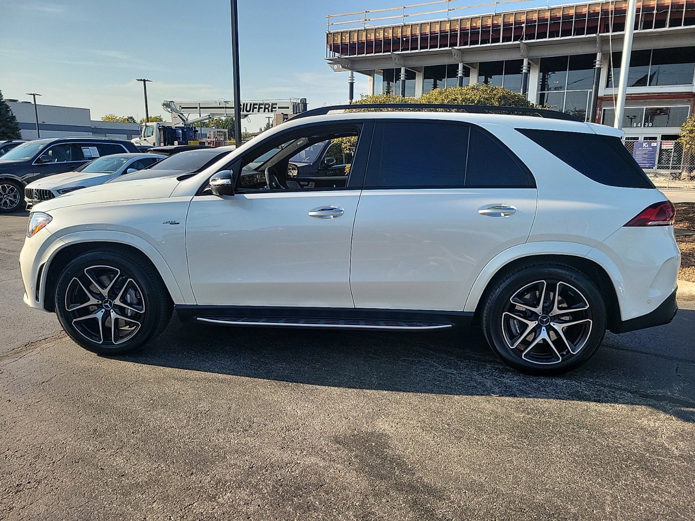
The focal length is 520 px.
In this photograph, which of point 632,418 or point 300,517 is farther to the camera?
point 632,418

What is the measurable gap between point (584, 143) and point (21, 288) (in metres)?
6.40

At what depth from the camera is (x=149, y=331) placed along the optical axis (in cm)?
406

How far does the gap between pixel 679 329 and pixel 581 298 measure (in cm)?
203

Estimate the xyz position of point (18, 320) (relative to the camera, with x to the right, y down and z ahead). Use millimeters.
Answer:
(-3269, 594, 5125)

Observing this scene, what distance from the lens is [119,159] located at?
12.2 meters

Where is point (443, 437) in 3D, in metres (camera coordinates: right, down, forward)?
(0.56, 1.03, 3.01)

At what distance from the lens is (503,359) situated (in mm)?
3865

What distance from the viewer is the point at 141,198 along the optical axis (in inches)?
159

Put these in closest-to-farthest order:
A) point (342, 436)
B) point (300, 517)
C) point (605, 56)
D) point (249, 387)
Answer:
point (300, 517)
point (342, 436)
point (249, 387)
point (605, 56)

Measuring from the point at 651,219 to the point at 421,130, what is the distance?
5.73 ft

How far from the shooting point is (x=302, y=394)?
3.52m

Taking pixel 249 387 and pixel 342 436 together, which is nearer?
pixel 342 436

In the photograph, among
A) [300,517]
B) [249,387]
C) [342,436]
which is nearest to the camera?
[300,517]

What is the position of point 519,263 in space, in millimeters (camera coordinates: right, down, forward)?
(1252, 24, 3746)

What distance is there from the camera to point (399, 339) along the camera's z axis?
4602 millimetres

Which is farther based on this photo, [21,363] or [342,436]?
[21,363]

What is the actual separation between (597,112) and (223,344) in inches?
1243

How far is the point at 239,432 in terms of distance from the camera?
119 inches

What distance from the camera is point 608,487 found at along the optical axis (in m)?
2.57

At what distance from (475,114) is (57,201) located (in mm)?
3420

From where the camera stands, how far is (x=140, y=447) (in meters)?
2.88

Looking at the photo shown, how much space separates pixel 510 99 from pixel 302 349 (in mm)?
16215
